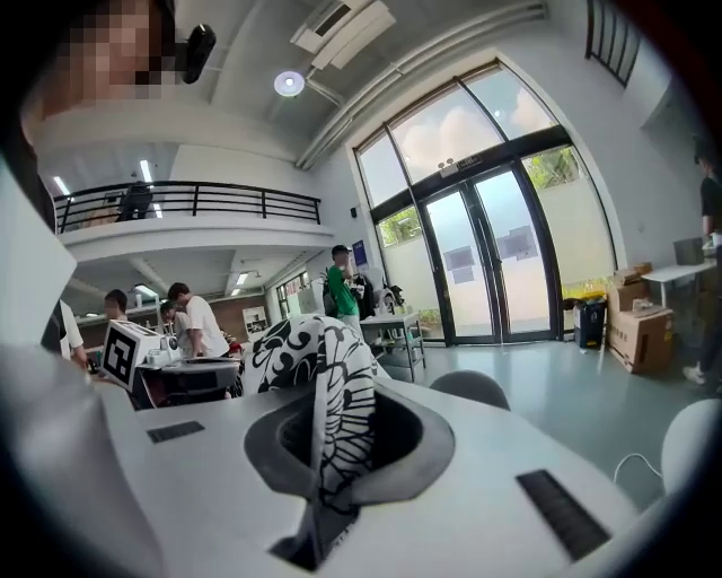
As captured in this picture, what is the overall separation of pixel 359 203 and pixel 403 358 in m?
2.77

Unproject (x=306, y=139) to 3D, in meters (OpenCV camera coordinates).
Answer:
(-1.404, -4.108, 3.594)

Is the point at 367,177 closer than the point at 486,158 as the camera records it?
No

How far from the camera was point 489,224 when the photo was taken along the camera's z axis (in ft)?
6.21

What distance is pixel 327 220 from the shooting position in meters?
3.66

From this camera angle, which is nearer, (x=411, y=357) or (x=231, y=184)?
(x=411, y=357)

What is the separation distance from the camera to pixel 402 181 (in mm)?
2699

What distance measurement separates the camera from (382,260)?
3.17m

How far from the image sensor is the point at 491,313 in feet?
6.65

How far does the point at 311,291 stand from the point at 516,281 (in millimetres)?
3764

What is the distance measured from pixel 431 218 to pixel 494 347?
2146 millimetres

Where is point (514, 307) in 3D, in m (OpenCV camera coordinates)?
(2.095, 0.219, 1.798)

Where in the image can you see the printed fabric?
(335, 435)

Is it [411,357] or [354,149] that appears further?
[354,149]

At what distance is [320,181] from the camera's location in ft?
11.99

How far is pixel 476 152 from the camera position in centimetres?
173.4

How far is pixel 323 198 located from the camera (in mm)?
3667

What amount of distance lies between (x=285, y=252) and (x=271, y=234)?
1.23 metres
